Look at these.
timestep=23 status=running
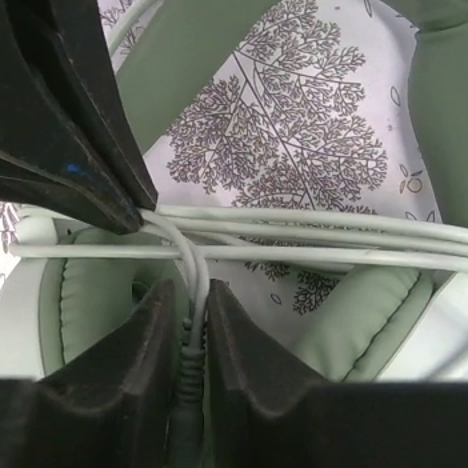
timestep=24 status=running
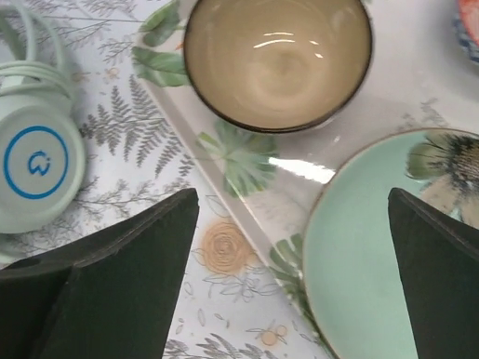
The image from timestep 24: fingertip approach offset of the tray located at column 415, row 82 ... 163 millimeters
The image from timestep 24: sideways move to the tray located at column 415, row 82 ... Right 103 millimeters
